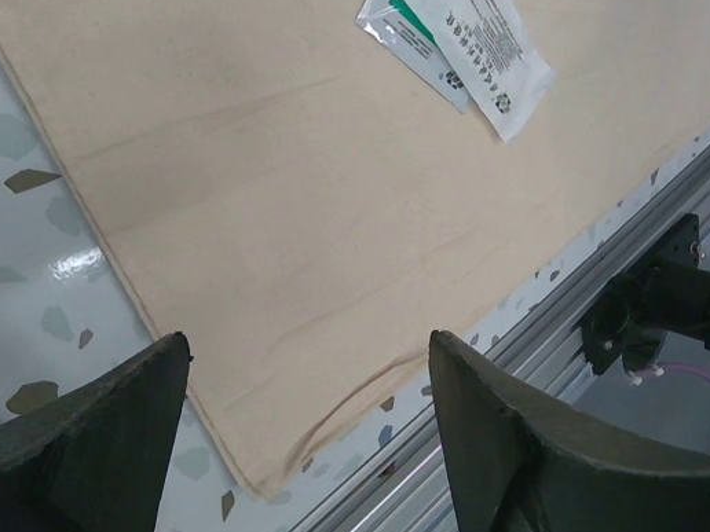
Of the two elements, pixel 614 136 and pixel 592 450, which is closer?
pixel 592 450

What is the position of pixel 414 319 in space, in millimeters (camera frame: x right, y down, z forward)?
(37, 33, 339)

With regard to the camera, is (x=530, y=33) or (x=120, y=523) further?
(x=530, y=33)

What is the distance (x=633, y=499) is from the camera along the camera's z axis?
0.173 feet

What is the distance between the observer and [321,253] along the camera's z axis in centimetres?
28.3

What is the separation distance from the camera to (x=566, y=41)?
1.194ft

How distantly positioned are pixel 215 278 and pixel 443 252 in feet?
0.499

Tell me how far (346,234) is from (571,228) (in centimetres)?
22.1

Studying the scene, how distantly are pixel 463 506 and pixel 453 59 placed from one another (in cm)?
24.5

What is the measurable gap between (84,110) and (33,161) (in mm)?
27

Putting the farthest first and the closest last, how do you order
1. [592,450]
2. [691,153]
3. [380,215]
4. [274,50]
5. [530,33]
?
[691,153] > [530,33] > [380,215] > [274,50] > [592,450]

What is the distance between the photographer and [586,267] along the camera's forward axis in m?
0.465

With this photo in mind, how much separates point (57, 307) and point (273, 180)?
0.355 ft

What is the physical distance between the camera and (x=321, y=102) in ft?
0.853

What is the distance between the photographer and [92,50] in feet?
0.635

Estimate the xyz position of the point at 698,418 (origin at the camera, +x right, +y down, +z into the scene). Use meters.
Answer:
(0.458, 0.204, 0.730)

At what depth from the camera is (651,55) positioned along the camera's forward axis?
440 mm

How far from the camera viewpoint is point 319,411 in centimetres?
30.9

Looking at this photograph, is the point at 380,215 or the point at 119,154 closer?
the point at 119,154

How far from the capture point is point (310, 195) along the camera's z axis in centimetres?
27.0

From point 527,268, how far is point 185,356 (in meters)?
0.312

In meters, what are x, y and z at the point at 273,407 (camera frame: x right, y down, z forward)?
(-0.044, 0.075, 0.287)

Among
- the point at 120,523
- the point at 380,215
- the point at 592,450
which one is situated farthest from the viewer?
the point at 380,215
